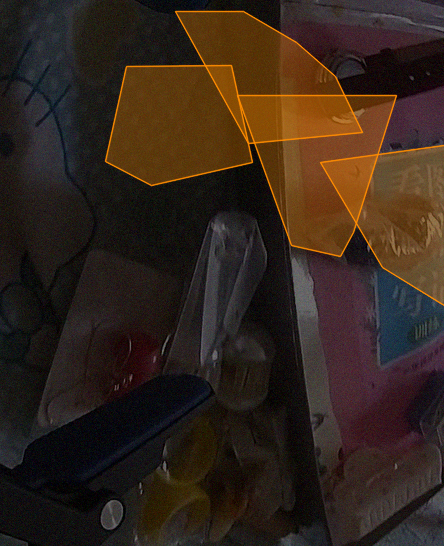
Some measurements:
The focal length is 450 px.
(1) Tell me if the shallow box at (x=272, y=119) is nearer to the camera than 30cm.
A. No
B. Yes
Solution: B
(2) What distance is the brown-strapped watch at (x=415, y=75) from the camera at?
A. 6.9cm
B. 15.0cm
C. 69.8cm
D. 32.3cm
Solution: B
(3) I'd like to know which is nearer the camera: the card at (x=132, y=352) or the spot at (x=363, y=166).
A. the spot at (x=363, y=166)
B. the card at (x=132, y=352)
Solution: B
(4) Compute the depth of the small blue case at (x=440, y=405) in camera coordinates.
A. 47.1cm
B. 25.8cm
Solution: B
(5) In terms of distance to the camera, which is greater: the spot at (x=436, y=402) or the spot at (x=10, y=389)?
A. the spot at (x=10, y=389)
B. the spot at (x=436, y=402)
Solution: B
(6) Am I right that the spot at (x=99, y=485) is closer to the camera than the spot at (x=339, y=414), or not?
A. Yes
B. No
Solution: A
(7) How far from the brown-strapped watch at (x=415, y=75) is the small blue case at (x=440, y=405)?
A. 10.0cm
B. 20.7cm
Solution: B
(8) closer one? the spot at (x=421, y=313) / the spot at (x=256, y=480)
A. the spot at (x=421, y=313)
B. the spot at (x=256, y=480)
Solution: B
